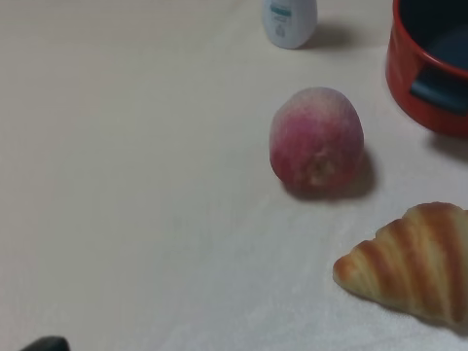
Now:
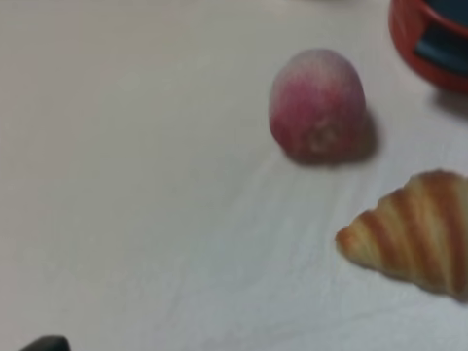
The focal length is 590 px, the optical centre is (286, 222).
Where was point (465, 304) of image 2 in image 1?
[465, 338]
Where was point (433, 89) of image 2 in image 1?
[429, 134]
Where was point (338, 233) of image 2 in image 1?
[336, 263]
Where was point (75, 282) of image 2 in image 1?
[69, 306]
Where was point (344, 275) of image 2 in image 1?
[342, 305]
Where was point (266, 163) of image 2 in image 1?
[265, 197]
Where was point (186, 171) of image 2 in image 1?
[186, 202]
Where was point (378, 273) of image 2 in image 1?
[376, 305]
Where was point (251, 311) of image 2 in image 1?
[246, 339]
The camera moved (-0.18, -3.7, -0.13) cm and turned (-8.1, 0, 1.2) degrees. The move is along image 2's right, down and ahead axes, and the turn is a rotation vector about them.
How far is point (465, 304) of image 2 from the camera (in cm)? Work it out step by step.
In image 1: (465, 338)
Lens distortion: small
Without the rotation = (465, 338) rotated by (8.1, 0, -1.2) degrees = (463, 249)
Shift in y = 249 - 304 = -55 px
Pixels from centre = 249 - 222 = 27 px
Depth = (focal length * move down - pixels from centre * move ahead) / shift = (590 * (-3.7) - 27 * (-0.13)) / (-55) = (-2183 - (-3.51)) / (-55) = -2179.49 / (-55) = 39.6 cm
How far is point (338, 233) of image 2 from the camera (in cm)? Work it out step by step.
In image 1: (336, 263)
Lens distortion: small
Without the rotation = (336, 263) rotated by (8.1, 0, -1.2) degrees = (336, 178)
Shift in y = 178 - 233 = -55 px
Pixels from centre = 178 - 222 = -44 px
Depth = (focal length * move down - pixels from centre * move ahead) / shift = (590 * (-3.7) - (-44) * (-0.13)) / (-55) = (-2183 - 5.72) / (-55) = -2188.72 / (-55) = 39.8 cm
